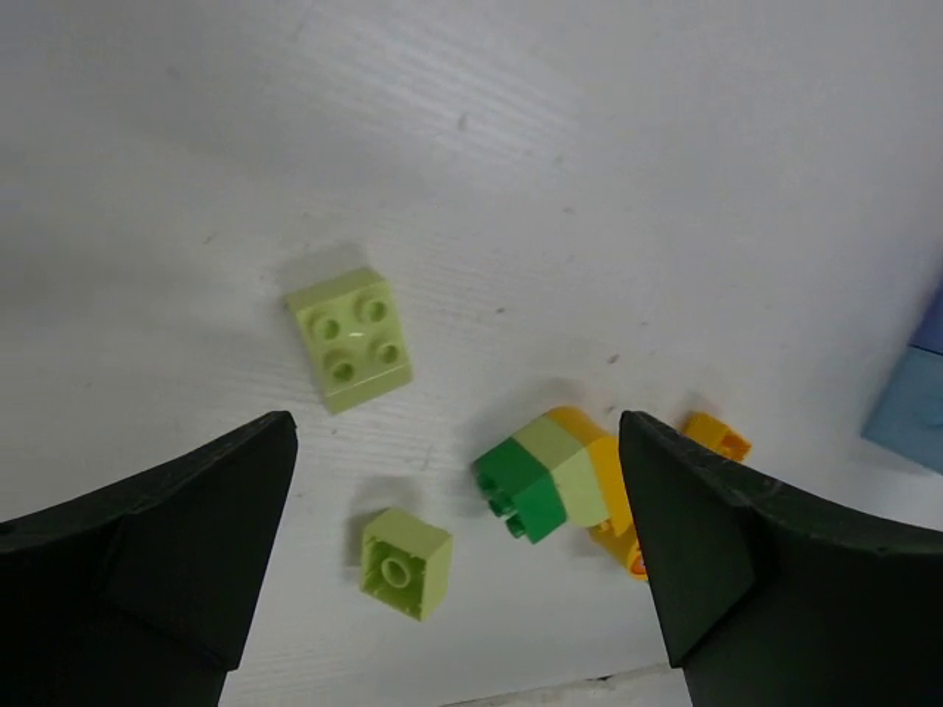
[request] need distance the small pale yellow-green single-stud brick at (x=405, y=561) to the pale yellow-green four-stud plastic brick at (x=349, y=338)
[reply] 0.096 m
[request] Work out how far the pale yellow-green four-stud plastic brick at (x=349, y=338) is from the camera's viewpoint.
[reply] 0.188 m
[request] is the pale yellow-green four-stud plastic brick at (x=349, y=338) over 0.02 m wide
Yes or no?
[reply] yes
